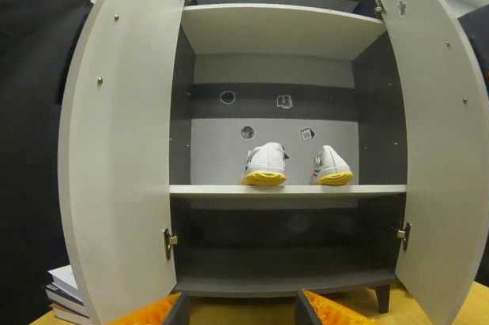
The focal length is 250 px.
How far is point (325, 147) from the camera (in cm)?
48.5
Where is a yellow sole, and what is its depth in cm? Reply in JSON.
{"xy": [258, 177], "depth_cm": 43.6}
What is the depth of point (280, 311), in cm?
58.4
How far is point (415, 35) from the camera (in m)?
0.34
